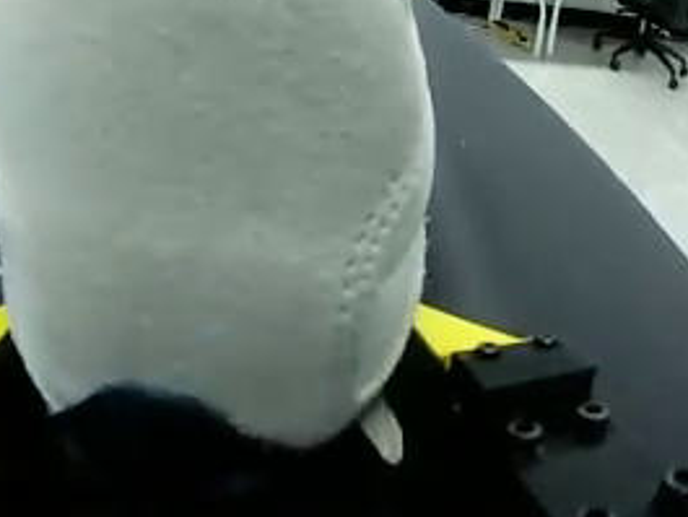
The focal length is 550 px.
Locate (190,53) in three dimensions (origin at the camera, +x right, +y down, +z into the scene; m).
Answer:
(-0.015, -0.020, 0.048)

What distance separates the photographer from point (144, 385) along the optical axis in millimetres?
66

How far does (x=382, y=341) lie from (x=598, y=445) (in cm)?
3.6

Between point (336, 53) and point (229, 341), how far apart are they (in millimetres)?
35

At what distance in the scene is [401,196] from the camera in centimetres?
6.6

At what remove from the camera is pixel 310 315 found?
0.215ft

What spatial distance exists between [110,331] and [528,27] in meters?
3.539

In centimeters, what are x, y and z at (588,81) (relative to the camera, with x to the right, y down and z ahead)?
(127.5, -78.4, 248.4)

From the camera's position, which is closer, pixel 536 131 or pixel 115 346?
pixel 115 346

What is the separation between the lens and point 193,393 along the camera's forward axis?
0.068 meters

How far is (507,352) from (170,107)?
66 mm

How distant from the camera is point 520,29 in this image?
305.2 centimetres

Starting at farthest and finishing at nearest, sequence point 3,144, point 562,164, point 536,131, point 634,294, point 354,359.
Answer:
point 536,131, point 562,164, point 634,294, point 354,359, point 3,144

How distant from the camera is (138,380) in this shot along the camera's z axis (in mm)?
65

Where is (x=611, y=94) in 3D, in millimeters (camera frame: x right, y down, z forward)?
(1362, -692, 2405)

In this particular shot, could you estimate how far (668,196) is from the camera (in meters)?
1.735

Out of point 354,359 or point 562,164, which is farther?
point 562,164

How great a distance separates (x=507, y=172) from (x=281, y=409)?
19.4cm

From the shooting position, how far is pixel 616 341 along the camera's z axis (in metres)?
0.165

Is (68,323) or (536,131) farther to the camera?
(536,131)

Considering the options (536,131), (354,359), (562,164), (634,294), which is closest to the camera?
(354,359)

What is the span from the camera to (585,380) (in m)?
0.080
